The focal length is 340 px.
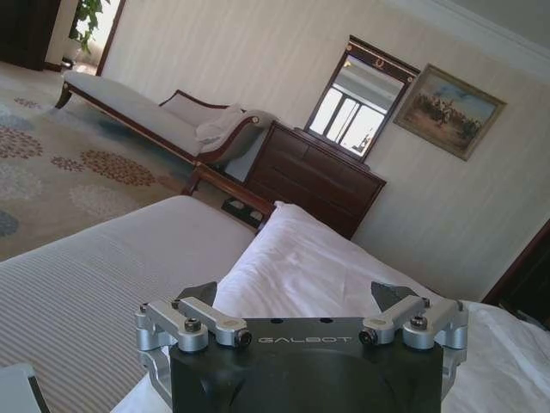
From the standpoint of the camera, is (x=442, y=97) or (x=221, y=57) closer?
(x=442, y=97)

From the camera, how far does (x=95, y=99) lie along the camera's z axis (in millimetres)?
3058

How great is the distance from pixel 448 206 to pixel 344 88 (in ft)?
5.065

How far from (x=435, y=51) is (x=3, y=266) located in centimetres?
349.5

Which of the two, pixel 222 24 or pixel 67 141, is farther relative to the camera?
pixel 222 24

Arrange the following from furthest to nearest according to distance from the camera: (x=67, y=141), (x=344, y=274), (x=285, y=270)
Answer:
(x=67, y=141) → (x=344, y=274) → (x=285, y=270)

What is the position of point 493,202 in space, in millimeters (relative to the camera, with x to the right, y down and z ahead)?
(2089, -80, 3254)

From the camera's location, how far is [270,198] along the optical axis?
3.179 meters

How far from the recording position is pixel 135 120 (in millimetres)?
3030

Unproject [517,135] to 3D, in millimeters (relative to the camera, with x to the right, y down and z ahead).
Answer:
(2214, -695, 3100)

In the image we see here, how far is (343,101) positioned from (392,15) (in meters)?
0.863

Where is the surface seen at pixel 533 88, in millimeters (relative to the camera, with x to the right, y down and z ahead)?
(2281, -1095, 3003)

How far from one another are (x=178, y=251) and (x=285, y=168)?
204.0cm

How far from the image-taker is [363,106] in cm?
326.9

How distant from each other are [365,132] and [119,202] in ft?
7.585

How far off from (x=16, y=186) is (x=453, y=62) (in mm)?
3488

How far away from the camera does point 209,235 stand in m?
1.394

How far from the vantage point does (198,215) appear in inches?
59.79

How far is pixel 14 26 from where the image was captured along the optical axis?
3.470 m

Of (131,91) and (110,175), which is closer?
(110,175)

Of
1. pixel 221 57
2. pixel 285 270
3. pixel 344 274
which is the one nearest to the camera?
pixel 285 270

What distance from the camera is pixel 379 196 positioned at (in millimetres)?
3441

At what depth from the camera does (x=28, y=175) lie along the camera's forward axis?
1.934 m
